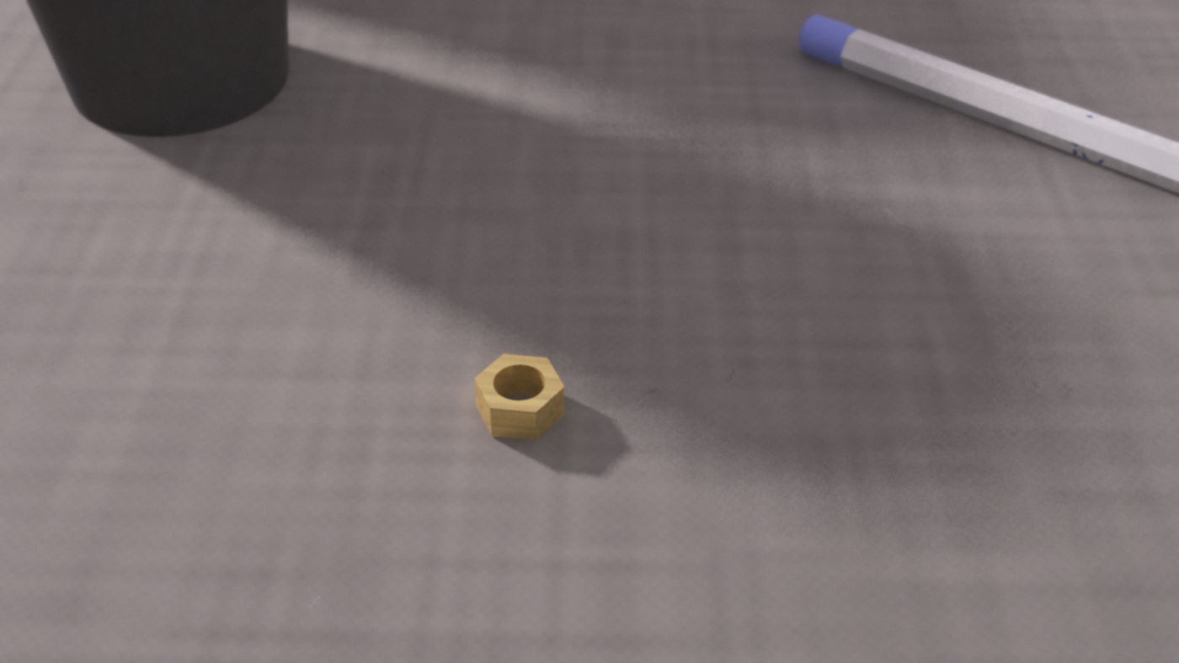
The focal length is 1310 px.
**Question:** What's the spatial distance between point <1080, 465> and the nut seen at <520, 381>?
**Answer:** approx. 9.2 centimeters

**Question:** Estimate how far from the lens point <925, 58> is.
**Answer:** approx. 28.9 centimeters

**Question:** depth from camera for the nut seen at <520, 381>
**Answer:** approx. 21.9 centimeters

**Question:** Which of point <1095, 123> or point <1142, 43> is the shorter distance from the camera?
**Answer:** point <1095, 123>

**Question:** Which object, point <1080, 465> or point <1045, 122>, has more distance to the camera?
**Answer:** point <1045, 122>

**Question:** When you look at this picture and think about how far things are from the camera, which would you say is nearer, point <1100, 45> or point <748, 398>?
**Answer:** point <748, 398>

